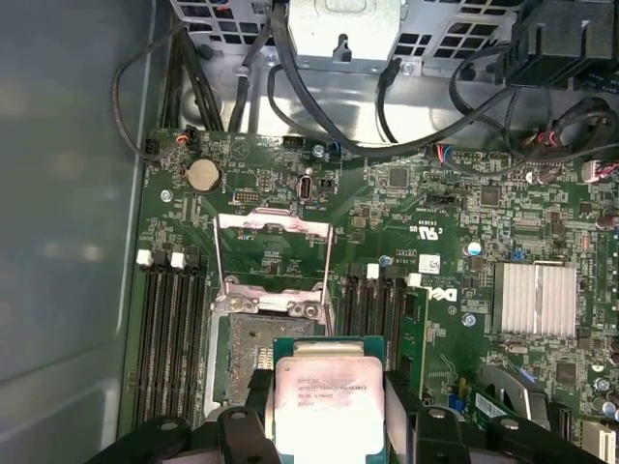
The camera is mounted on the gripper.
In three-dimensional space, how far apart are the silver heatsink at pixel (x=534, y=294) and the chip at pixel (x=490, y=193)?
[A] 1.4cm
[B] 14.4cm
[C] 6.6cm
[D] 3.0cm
[C] 6.6cm
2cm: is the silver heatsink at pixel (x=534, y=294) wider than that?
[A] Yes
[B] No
[A] Yes
